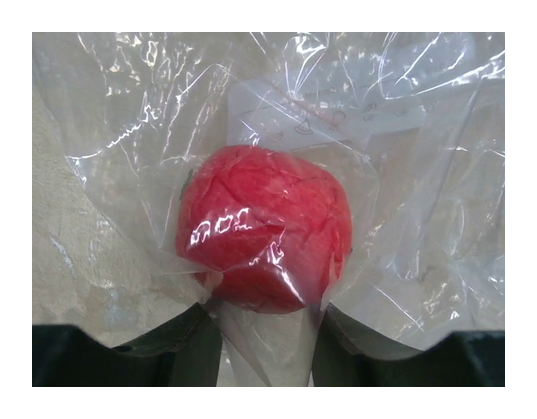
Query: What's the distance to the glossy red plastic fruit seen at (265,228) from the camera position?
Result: About 9.9 centimeters.
